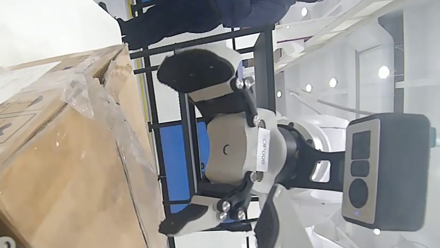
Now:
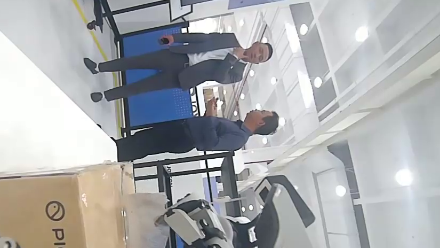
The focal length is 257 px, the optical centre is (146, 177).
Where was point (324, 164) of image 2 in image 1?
[370, 41]
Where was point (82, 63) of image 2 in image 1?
out of view
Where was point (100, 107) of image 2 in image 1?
out of view
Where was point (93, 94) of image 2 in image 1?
out of view
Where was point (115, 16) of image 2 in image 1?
out of view
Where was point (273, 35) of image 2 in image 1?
out of view
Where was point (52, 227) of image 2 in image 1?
out of view
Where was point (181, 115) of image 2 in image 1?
out of view
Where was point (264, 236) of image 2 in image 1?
on the gripper
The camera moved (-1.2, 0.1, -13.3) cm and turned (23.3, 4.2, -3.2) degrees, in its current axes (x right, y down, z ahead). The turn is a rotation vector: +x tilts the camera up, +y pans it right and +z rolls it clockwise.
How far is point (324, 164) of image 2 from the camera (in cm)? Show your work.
Same point in image 1: (370, 41)
Lens distortion: too large to triangulate
Depth by eye ~ 542.3 cm
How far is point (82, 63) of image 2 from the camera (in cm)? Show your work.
Same point in image 1: out of view, so can't triangulate
Depth by eye ~ 248.9 cm
